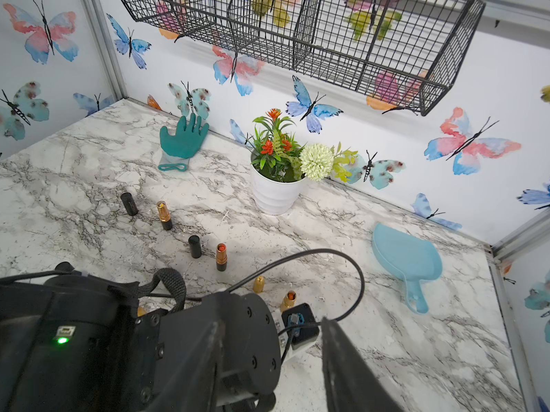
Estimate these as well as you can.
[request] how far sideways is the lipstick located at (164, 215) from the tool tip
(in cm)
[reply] Maybe 19.5 centimeters left.
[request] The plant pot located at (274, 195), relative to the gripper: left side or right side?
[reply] Right, no doubt.
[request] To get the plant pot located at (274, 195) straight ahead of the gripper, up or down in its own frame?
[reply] Move the gripper down.
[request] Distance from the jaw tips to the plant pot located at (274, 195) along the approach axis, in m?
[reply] I'd say 0.357 meters.
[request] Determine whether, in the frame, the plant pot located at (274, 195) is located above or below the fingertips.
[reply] In the frame, the plant pot located at (274, 195) is above the fingertips.
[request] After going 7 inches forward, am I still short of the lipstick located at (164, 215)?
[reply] yep
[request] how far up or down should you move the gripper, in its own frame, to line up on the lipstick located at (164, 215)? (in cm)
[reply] Go 12.5 centimeters down.
